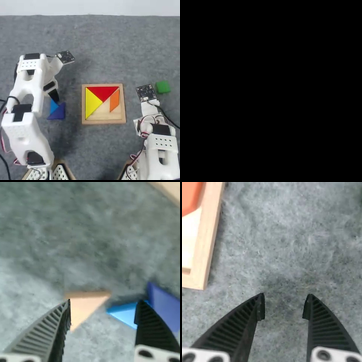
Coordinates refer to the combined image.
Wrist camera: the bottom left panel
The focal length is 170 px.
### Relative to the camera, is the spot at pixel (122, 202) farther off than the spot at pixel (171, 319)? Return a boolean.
False

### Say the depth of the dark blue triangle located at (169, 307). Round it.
About 15 centimeters.

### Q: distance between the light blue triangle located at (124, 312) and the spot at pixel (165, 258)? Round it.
About 6 centimeters.

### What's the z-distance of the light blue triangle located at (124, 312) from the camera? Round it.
About 14 centimeters.

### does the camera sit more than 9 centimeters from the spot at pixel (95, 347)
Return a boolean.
True

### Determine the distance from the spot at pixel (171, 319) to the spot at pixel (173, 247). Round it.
About 6 centimeters.

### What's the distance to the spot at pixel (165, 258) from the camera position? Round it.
About 14 centimeters.

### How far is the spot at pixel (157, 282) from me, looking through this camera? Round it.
About 15 centimeters.

